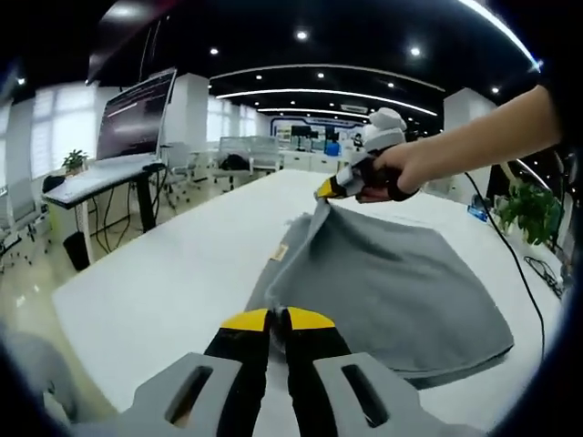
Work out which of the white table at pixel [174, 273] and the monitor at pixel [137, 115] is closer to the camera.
The white table is closer to the camera.
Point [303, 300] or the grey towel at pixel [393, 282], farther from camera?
The grey towel at pixel [393, 282], I'd say.
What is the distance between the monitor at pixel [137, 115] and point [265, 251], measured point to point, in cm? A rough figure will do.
That's roughly 49 cm.
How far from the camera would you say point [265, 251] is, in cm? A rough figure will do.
Depth: 29 cm.
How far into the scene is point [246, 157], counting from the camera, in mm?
Roughly 2610 mm from the viewpoint.
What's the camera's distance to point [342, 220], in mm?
Roughly 357 mm from the viewpoint.
